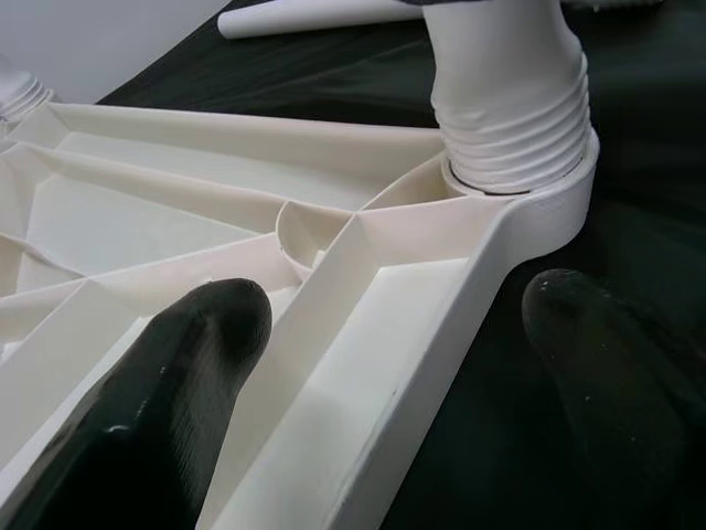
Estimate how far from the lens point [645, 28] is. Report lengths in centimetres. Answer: 23.8
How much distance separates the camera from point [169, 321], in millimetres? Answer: 74
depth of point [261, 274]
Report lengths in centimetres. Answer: 20.0
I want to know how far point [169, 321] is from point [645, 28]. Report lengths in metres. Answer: 0.283
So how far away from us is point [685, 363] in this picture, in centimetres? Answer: 6.3
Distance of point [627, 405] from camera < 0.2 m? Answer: yep
